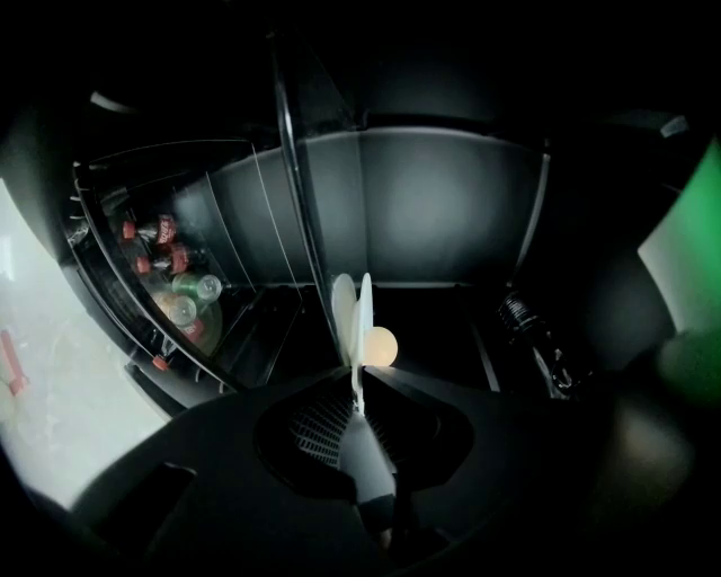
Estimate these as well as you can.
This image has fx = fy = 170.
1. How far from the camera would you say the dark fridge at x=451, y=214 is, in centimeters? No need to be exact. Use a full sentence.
In this image, the depth of the dark fridge at x=451, y=214 is roughly 25 centimeters.
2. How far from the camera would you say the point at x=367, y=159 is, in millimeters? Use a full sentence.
Looking through the camera, the point at x=367, y=159 is about 216 millimeters away.
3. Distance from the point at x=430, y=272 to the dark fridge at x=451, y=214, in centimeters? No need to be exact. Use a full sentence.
The direct distance between the dark fridge at x=451, y=214 and the point at x=430, y=272 works out to 12 centimeters.
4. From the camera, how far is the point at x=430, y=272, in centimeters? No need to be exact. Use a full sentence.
The z-distance from the camera to the point at x=430, y=272 is 33 centimeters.
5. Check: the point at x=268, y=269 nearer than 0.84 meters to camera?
yes
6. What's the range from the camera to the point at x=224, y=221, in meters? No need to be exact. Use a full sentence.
The range from the camera to the point at x=224, y=221 is 0.29 meters.
